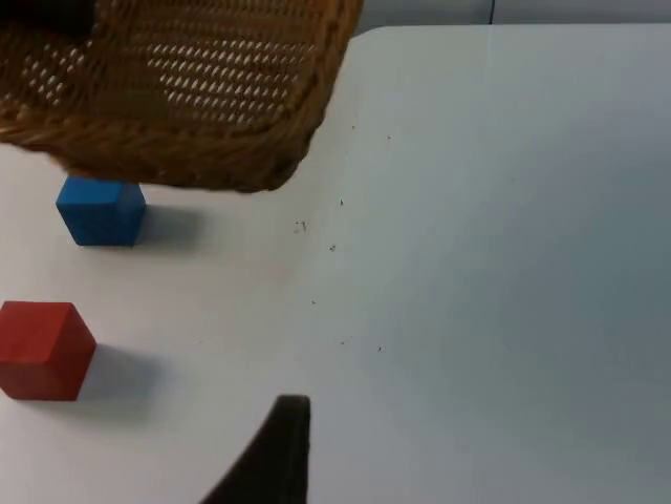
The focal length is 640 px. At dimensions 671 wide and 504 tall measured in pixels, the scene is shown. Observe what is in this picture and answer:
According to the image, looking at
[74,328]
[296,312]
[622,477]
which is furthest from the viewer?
[296,312]

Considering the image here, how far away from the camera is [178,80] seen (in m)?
0.38

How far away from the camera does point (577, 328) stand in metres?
0.46

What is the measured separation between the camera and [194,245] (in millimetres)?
539

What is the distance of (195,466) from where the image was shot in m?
0.41

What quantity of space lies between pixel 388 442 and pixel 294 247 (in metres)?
0.19

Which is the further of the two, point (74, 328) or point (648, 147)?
point (648, 147)

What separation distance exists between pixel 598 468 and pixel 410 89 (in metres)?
0.42

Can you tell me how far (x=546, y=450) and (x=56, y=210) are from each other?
0.45 metres

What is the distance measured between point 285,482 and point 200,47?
36.6 centimetres

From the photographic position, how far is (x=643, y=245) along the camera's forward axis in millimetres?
508

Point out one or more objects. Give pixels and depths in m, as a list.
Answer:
- red cube (41, 348): 0.412 m

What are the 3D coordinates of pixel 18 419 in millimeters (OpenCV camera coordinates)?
(-215, 102, 440)

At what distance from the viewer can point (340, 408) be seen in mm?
429

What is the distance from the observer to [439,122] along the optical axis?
0.63 metres

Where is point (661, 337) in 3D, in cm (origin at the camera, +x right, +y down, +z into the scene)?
(22.8, 4.7, 45.1)

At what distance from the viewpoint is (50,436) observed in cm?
43.0

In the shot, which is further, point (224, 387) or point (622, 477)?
point (224, 387)
